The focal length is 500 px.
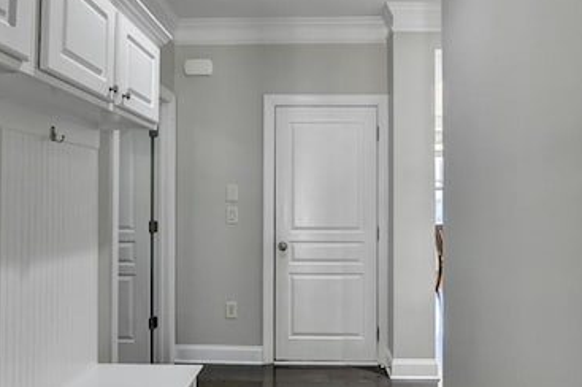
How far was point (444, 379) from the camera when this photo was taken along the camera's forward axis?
2.36 meters

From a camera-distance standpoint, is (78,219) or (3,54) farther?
(78,219)

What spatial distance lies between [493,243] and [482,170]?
0.92ft

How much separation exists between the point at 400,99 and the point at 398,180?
550 millimetres

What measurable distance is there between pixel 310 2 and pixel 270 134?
0.95 m

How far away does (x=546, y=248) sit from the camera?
130 cm

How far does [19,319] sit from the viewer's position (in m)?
1.81

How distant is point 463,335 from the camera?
6.67 feet

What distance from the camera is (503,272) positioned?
1600 mm

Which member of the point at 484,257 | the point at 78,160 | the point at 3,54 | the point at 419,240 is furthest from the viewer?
the point at 419,240

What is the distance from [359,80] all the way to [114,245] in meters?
2.02

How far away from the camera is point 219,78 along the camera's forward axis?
150 inches

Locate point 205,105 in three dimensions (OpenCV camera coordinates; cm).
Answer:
(-63, -65, 381)

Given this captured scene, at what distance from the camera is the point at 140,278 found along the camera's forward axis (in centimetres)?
374

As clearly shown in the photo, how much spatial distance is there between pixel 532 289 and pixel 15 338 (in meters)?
1.68

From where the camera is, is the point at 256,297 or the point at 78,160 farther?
the point at 256,297

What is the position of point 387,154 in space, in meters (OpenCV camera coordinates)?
(0.71, -0.28, 3.60)

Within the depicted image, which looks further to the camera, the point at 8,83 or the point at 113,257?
the point at 113,257

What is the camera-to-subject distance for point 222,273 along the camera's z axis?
3.79 m

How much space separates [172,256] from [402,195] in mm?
1711

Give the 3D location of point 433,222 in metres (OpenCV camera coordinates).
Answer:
(0.98, 0.20, 3.39)

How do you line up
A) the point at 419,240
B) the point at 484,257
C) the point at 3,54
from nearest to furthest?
the point at 3,54
the point at 484,257
the point at 419,240

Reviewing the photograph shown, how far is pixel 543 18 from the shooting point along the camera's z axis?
1.32 m
